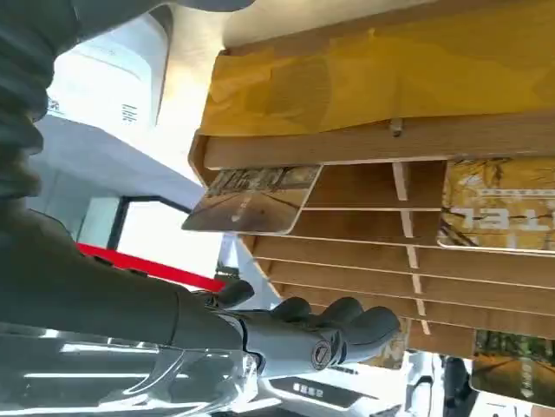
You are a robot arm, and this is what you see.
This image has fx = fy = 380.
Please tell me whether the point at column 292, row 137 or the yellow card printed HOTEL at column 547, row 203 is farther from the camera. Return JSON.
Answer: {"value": "point at column 292, row 137"}
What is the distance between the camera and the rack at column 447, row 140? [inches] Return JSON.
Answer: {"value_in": 5}
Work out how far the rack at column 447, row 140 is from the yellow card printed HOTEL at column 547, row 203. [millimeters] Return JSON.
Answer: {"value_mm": 40}
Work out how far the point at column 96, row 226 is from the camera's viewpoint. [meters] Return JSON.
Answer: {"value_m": 3.37}
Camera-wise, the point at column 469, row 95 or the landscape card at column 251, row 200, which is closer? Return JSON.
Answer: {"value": "point at column 469, row 95"}
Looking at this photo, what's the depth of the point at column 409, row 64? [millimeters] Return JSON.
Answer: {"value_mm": 150}
